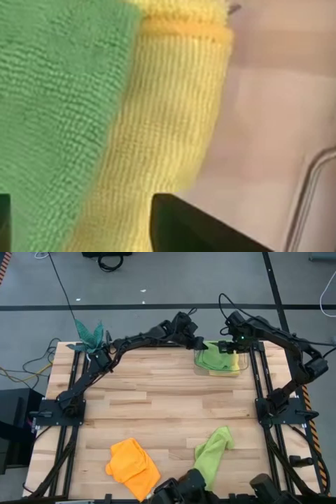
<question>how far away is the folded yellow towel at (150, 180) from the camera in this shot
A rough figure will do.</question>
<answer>18 centimeters.</answer>
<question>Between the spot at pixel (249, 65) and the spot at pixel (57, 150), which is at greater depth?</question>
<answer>The spot at pixel (249, 65).</answer>
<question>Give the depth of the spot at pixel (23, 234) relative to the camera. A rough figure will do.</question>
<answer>15 centimeters.</answer>
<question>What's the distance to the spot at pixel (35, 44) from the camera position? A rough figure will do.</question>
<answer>15 centimeters.</answer>
